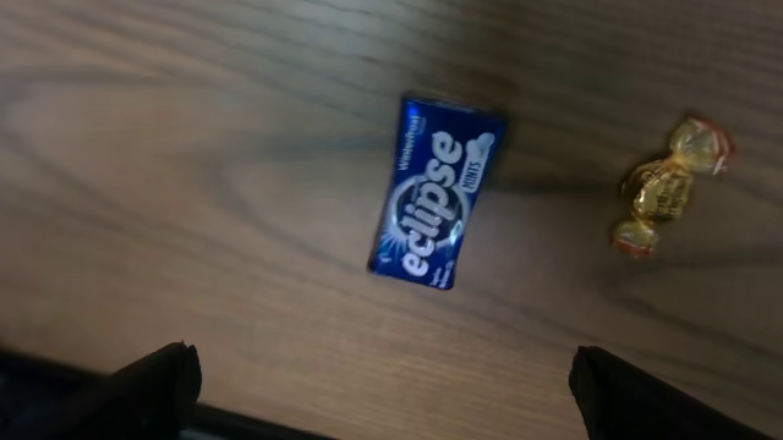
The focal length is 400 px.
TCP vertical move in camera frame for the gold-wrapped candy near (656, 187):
Up.
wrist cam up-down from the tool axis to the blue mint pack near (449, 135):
0.031 meters up.
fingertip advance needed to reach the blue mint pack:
0.078 meters.
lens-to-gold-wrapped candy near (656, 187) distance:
0.158 meters.
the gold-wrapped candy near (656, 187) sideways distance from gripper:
0.104 meters right.
